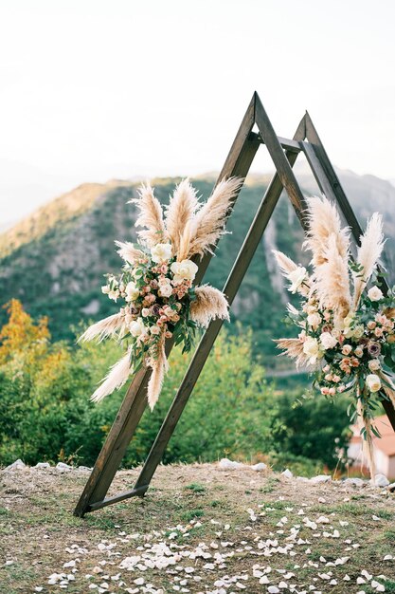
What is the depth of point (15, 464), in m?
6.281
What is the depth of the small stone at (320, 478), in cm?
610.2
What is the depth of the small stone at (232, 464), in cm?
646.1
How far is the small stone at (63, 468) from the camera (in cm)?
622.1
